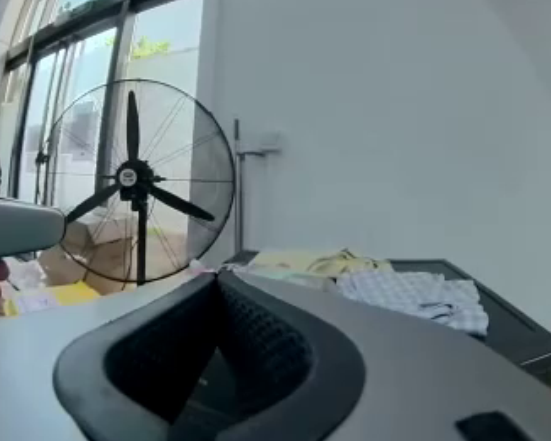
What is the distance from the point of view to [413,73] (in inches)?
33.10

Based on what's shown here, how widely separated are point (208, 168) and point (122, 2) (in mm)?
1766

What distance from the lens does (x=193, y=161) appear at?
3.028ft

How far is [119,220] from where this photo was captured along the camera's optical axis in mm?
1185

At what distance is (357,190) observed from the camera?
0.952 meters

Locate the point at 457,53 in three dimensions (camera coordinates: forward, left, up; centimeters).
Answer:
(79.0, -75.7, 59.0)

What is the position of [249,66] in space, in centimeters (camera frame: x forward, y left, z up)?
(95.7, 9.5, 65.1)

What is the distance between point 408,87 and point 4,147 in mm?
3736

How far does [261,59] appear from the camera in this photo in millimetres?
943

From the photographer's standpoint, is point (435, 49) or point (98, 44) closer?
point (435, 49)

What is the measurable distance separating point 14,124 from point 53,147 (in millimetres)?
1092

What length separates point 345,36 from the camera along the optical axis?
862mm

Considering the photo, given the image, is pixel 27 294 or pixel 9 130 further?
pixel 9 130

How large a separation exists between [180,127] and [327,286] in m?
0.792

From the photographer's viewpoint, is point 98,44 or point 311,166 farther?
point 98,44

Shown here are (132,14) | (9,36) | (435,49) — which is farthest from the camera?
(9,36)

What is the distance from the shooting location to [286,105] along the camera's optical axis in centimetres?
95.6

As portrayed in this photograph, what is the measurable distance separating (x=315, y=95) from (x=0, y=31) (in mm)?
4165

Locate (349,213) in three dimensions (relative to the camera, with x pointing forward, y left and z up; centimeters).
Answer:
(97.0, -27.2, 1.9)

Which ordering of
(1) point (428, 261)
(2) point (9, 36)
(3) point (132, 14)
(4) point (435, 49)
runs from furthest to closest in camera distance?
(2) point (9, 36) → (3) point (132, 14) → (4) point (435, 49) → (1) point (428, 261)

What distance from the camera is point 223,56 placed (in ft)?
3.185

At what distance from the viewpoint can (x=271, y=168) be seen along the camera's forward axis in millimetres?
1005

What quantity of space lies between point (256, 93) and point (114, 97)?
1.193 meters
